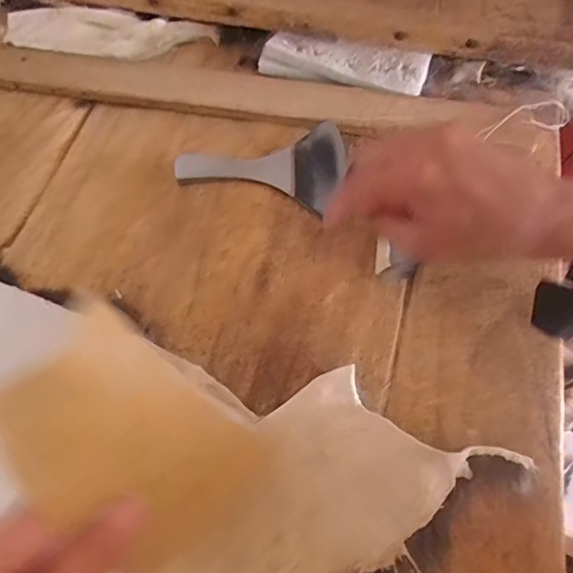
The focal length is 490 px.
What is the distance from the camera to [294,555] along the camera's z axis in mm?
278

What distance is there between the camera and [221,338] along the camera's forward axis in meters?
0.346

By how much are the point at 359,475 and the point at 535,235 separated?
0.166 m

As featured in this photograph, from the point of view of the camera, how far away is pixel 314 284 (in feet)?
1.202

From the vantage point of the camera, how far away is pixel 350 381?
12.84 inches

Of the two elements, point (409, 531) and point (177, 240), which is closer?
point (409, 531)

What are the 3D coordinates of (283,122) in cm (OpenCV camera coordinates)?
(-0.3, -14.6, 43.4)

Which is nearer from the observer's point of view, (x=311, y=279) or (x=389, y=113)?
(x=311, y=279)

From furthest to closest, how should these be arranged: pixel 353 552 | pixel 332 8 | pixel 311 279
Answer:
pixel 332 8 → pixel 311 279 → pixel 353 552

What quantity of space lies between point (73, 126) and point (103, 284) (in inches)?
6.80

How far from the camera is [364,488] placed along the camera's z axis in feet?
0.947

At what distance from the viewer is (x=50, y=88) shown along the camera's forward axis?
453 millimetres

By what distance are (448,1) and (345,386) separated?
1.229 feet

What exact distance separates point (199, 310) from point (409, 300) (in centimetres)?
15.5

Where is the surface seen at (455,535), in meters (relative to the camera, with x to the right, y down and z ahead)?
(0.100, 0.147, 0.288)

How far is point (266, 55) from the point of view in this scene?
1.491 ft

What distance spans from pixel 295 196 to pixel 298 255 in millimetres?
54

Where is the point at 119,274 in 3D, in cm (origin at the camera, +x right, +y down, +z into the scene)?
(-12.7, -0.9, 37.3)

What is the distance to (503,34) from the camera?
43.0cm

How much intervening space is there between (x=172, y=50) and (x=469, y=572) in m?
0.492

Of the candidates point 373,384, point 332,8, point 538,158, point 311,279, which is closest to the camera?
point 373,384

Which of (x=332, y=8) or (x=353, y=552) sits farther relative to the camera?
(x=332, y=8)

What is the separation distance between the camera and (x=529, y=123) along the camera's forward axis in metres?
0.418
